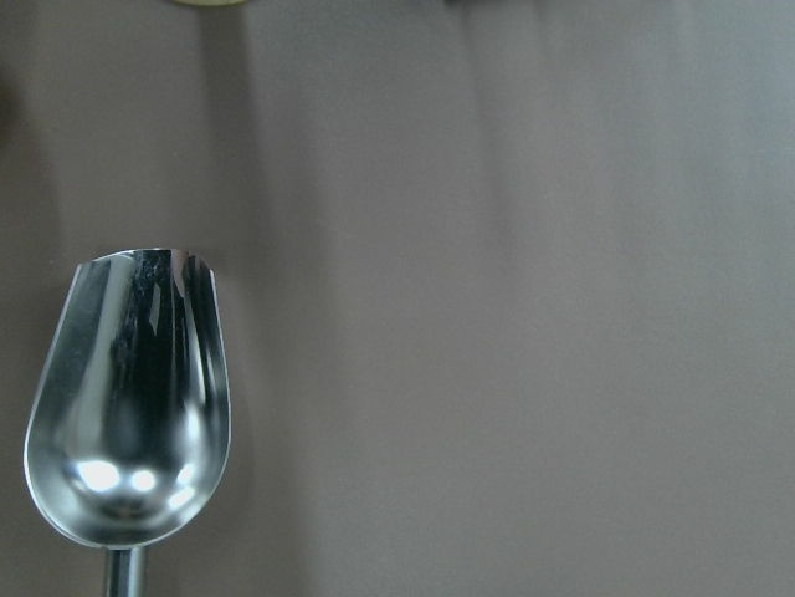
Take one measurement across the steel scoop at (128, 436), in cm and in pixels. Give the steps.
Real size ≈ 14.6 cm
Edges: (101, 547), (175, 250)
Apparent size = sqrt((175 - 101)^2 + (547 - 250)^2) = 306 px
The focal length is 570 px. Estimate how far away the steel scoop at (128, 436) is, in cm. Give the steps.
Distance = focal length * real size / apparent size = 570 * 14.6 / 306 = 27.2 cm
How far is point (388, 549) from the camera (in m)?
0.32
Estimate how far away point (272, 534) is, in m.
0.32
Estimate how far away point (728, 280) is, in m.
0.32
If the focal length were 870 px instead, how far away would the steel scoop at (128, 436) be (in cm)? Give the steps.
Distance = focal length * real size / apparent size = 870 * 14.6 / 306 = 41.5 cm
